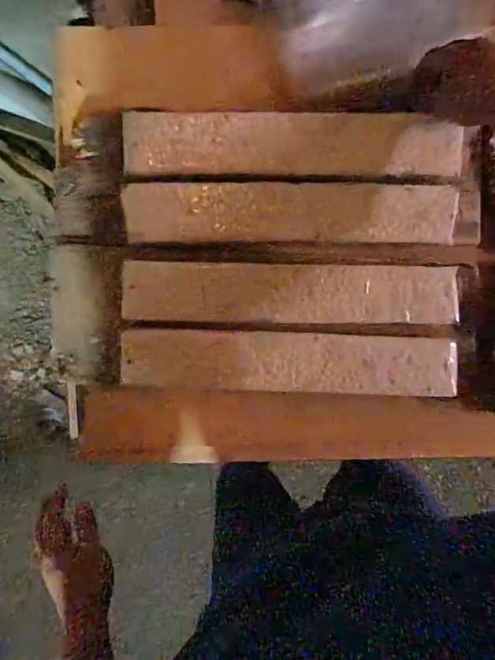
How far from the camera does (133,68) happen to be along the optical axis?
0.55m

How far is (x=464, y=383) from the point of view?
564 mm

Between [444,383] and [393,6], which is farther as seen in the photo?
[393,6]

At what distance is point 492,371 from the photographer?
54.9cm

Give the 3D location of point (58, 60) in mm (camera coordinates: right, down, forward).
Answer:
(-228, -326, 544)

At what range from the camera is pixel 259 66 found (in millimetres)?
535

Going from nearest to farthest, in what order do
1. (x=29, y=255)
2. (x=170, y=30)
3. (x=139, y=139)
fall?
(x=139, y=139) < (x=170, y=30) < (x=29, y=255)

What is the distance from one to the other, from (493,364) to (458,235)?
16.4cm

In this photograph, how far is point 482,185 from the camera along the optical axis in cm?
54.6

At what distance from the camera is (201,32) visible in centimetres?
54.1

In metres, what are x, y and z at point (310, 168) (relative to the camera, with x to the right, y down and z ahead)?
(0.071, -0.183, 0.512)

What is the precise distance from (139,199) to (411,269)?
1.017ft

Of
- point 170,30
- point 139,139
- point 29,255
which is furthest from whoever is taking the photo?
point 29,255

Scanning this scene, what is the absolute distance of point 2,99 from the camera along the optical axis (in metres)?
1.02

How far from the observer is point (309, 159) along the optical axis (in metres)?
0.51

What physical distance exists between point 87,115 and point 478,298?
0.52 m

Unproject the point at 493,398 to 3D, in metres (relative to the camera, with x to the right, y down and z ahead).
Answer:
(0.298, 0.083, 0.546)

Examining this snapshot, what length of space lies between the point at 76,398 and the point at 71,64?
40.3cm

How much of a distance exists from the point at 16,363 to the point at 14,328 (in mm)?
132

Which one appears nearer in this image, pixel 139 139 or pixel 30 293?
pixel 139 139

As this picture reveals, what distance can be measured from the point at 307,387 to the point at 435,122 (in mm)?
324

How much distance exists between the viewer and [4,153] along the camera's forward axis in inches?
44.73

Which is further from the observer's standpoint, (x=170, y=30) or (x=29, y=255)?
(x=29, y=255)
